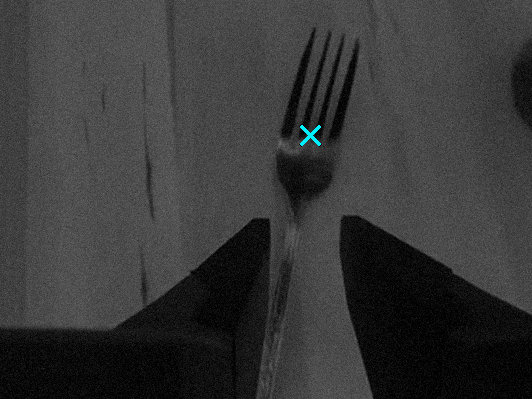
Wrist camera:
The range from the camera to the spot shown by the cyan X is 18.8 cm.
